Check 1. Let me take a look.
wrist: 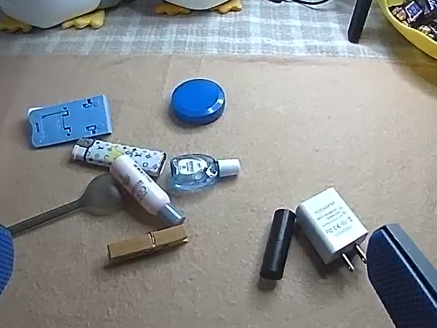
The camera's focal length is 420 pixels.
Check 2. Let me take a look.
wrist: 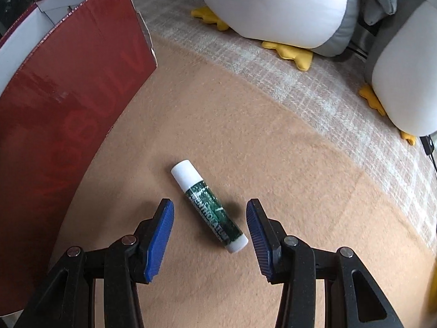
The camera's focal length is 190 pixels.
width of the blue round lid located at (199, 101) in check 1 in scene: 2.0 inches
